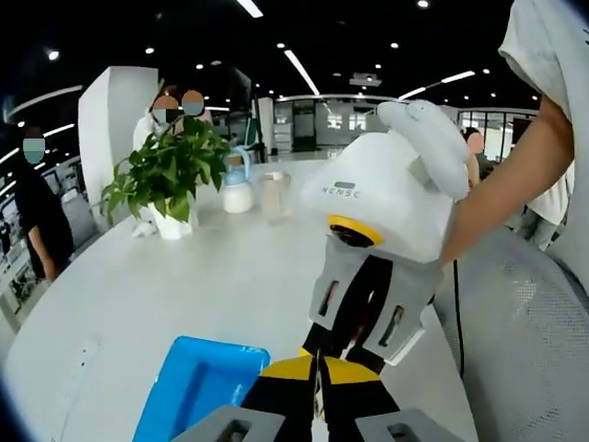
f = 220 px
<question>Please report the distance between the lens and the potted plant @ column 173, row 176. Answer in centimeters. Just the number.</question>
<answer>42.6</answer>
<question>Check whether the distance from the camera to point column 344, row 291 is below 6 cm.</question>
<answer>nope</answer>
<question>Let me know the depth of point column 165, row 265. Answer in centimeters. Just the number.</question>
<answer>46.7</answer>
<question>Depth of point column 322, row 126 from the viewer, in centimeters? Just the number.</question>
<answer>518.4</answer>
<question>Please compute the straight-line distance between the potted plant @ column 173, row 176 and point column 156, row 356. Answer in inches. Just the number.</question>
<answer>13.8</answer>
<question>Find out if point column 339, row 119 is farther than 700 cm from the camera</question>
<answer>nope</answer>
